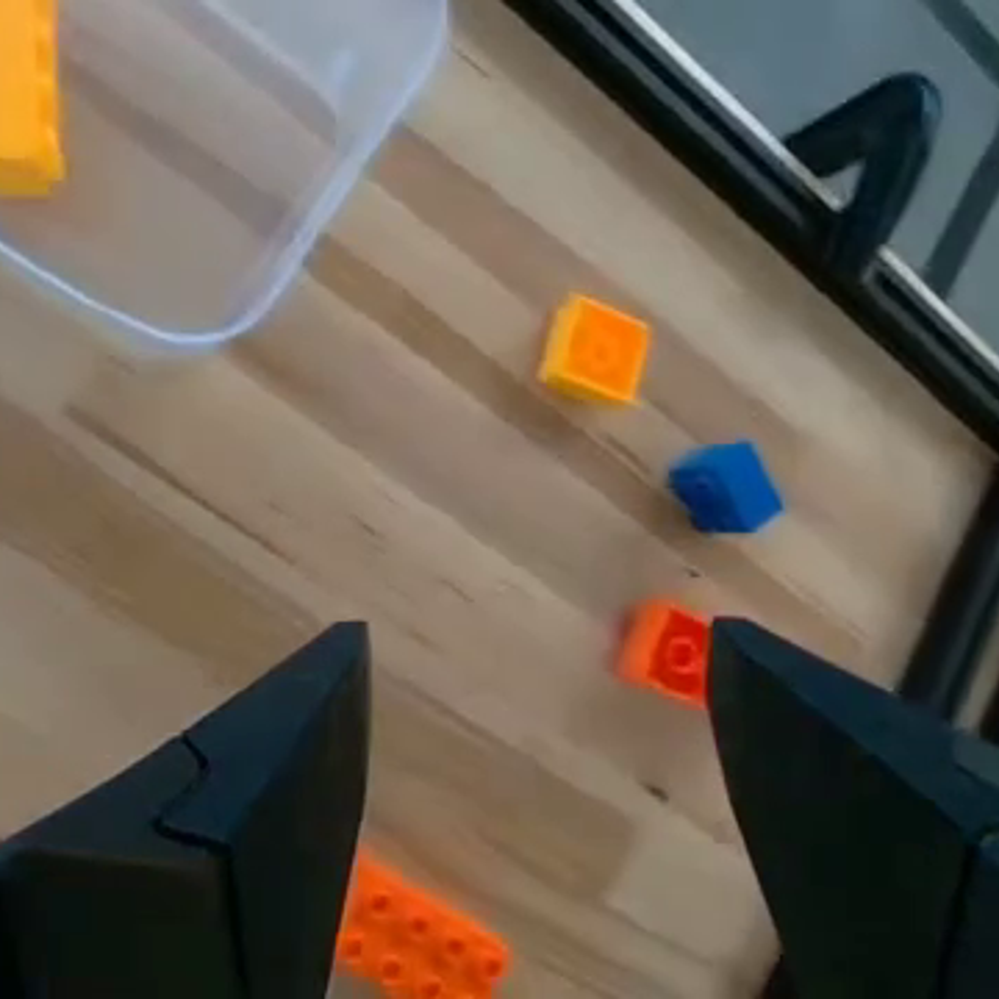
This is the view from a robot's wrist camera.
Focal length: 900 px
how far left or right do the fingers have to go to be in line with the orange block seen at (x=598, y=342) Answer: About 4.2 cm right.
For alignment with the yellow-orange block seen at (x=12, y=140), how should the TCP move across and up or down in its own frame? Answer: Move the gripper 14.2 cm left and 6.3 cm up.
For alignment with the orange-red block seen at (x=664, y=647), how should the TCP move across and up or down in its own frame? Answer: The in-plane displacement from the gripper axis to the orange-red block seen at (x=664, y=647) amounts to 6.8 cm right and 11.8 cm down.
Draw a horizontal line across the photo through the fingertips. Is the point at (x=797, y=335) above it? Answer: Yes.
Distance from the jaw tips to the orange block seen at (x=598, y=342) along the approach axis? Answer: 24.4 cm in the pointing direction.
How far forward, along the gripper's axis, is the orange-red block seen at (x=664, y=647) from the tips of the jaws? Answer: Approx. 20.8 cm.
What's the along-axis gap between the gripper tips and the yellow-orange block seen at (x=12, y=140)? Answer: Approx. 18.7 cm.
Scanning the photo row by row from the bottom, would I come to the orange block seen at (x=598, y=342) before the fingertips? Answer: No.
